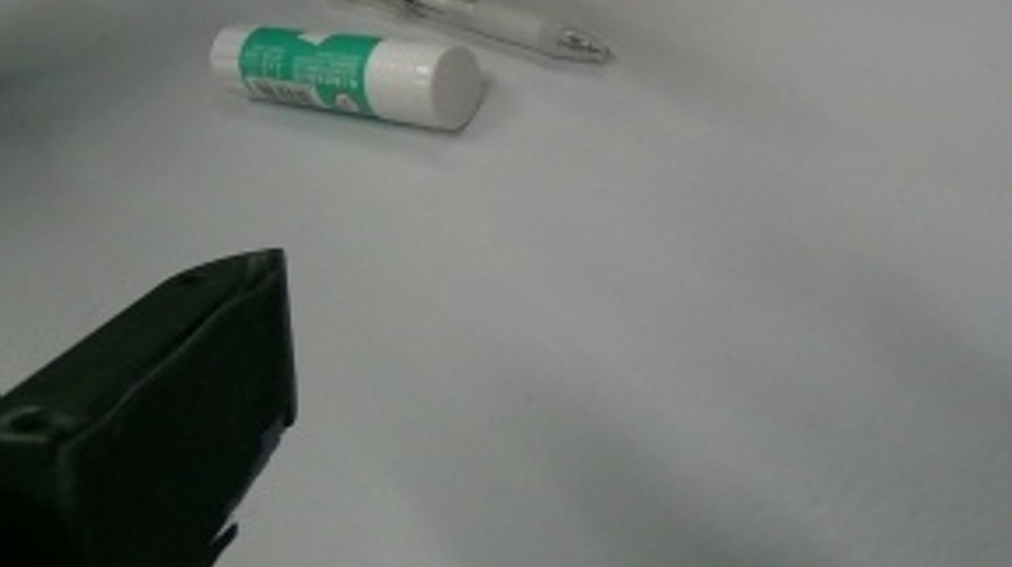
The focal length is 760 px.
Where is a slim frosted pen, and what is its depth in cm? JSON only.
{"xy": [502, 22], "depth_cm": 25.5}
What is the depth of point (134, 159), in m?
0.276
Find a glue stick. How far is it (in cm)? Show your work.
Position in the image: (379, 78)
Opposite edges: (342, 110), (350, 37)
Span in pixels = sqrt((350 - 342)^2 + (110 - 37)^2) = 73 px
Real span ≈ 2.3 cm
Distance = focal length * real span / span in pixels = 760 * 2.3 / 73 = 23.9 cm
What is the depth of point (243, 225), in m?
0.239
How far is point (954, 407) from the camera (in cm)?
15.0
